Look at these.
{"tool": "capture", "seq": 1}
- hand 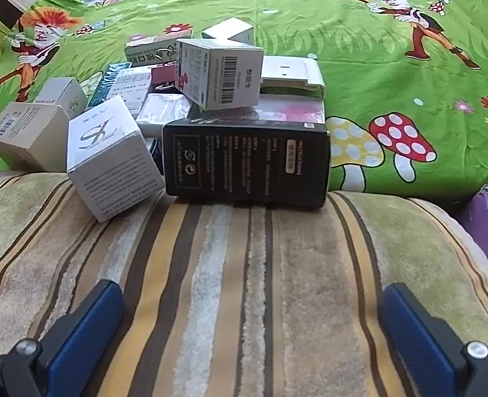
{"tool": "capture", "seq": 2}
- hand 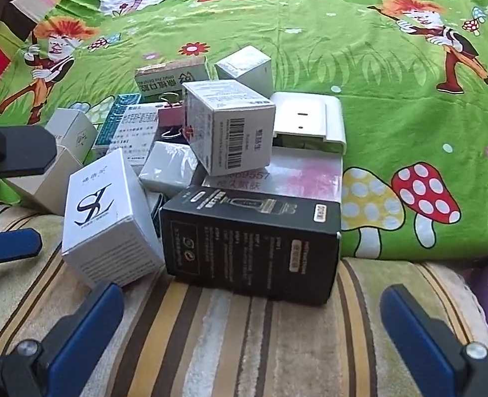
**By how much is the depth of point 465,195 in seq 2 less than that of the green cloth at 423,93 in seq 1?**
5.7 centimetres

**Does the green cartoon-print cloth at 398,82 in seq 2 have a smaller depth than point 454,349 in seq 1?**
nope

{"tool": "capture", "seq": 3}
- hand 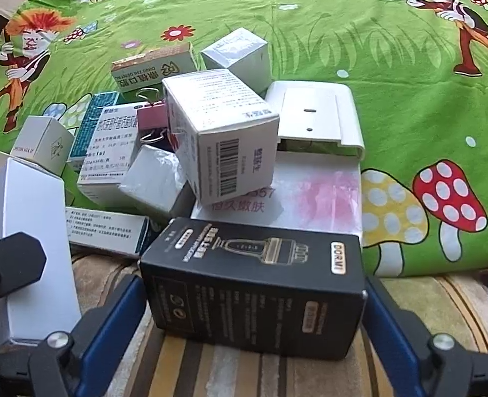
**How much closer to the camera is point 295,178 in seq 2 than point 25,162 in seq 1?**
3.2 centimetres

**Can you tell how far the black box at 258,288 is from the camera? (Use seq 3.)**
about 9.9 centimetres

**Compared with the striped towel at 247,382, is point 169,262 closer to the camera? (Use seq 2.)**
nope

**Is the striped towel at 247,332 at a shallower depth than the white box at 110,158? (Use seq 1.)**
yep

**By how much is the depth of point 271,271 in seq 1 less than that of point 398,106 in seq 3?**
9.9 centimetres

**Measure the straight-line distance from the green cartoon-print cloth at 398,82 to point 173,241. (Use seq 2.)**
about 27.0 centimetres

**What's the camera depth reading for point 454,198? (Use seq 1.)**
about 21.4 centimetres

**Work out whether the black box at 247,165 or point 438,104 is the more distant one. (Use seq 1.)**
point 438,104

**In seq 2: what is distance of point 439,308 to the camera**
about 13.4 centimetres

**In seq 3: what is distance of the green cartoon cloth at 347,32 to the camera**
about 25.9 centimetres

